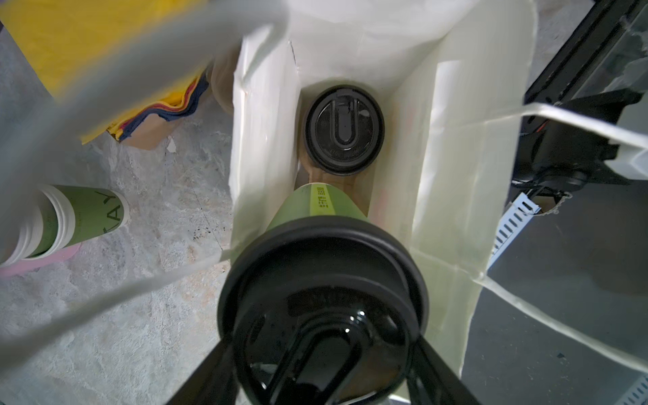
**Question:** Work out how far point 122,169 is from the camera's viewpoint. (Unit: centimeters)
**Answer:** around 37.6 cm

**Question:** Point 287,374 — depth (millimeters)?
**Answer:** around 76 mm

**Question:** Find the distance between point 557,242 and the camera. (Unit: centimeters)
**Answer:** around 37.1 cm

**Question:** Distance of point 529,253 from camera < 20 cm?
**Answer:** no

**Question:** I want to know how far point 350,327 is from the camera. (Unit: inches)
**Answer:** around 2.8 in

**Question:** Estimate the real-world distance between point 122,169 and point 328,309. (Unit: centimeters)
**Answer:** around 45.8 cm

